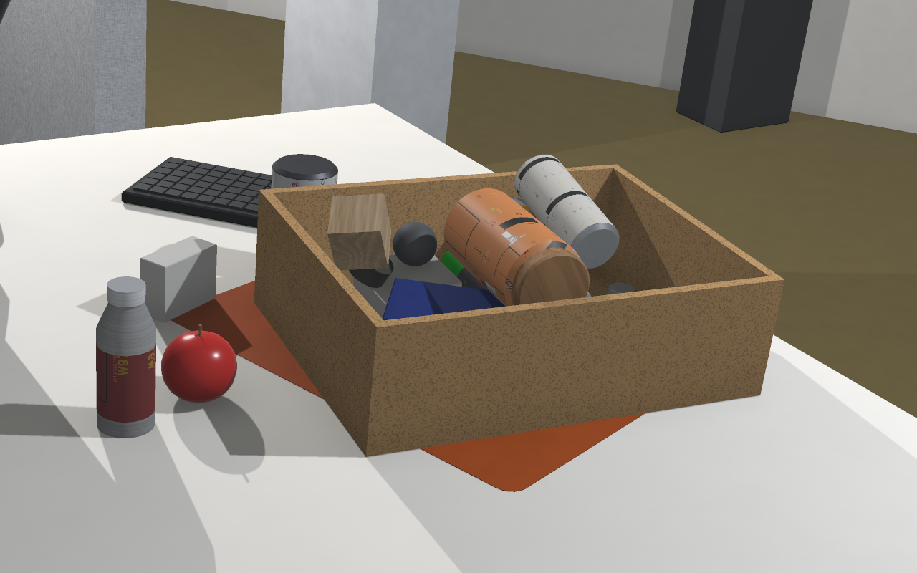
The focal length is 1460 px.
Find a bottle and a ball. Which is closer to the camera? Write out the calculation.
Bottle: pixel (125, 362), depth: about 116.5 cm
Ball: pixel (415, 243), depth: about 138.2 cm
Compare the depths: 116.5 < 138.2
Closer to the camera: bottle
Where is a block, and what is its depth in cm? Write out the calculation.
Position in the image: (359, 231)
Endpoints: (357, 194), (361, 268)
Size in the image = sqrt((361 - 357)^2 + (268 - 194)^2) = 74 px
Actual size: about 6.8 cm
Distance from the camera = focal length * actual size / size in the image = 1460 * 6.8 / 74 = 134.2 cm
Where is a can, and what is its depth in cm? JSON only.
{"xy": [566, 209], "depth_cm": 139.3}
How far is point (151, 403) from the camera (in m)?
1.20
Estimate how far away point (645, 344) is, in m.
1.28
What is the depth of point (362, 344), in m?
1.19
